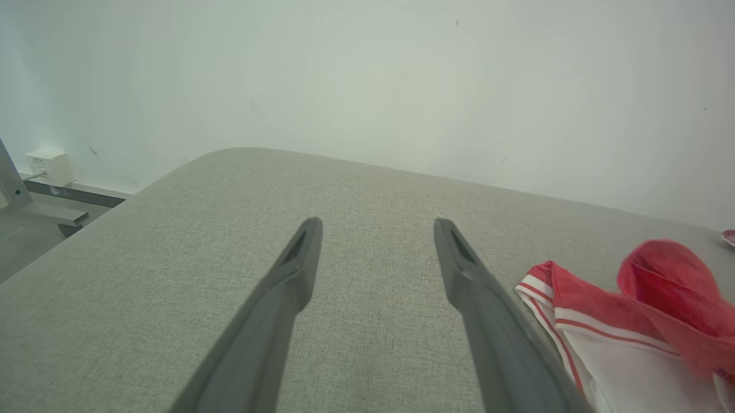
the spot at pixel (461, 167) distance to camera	26 inches
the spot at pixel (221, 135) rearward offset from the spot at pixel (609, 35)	7 inches
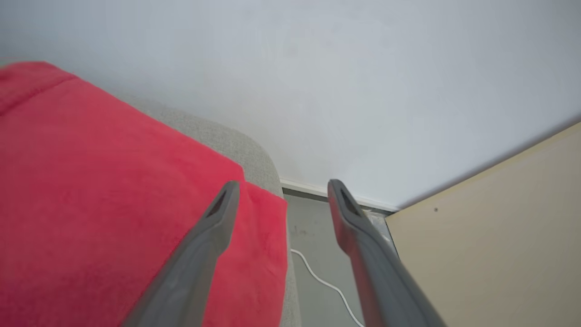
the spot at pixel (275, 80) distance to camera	17 inches
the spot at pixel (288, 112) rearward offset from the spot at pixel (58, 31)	8 inches
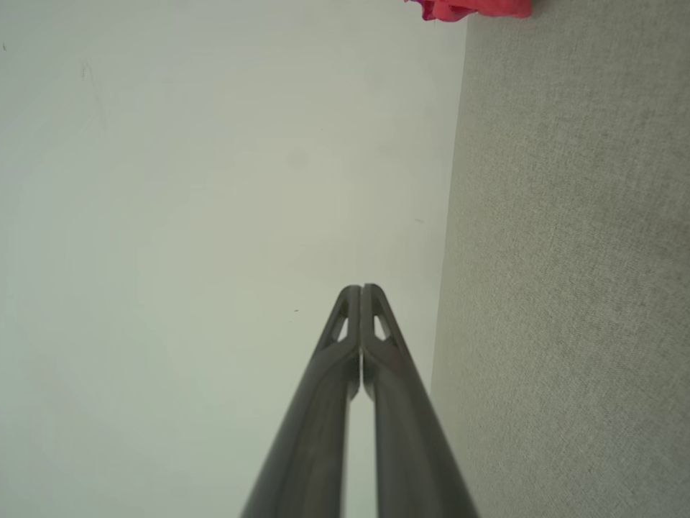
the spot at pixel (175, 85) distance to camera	16 inches
